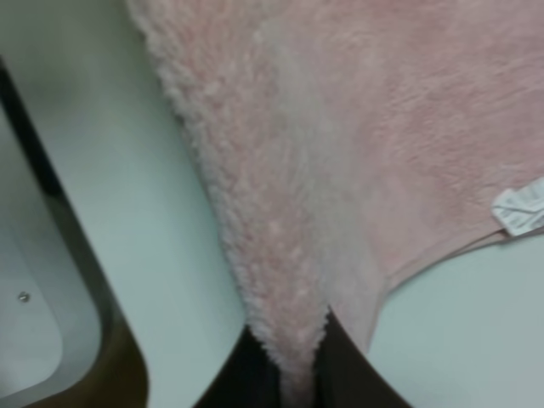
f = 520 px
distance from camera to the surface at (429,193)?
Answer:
0.260 m.
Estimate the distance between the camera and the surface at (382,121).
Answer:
0.254 m.
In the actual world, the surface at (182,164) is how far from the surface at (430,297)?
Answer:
0.149 m.
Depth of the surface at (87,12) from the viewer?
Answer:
0.249 m.
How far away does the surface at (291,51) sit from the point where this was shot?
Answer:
0.247 m.
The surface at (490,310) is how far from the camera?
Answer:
0.282 m.
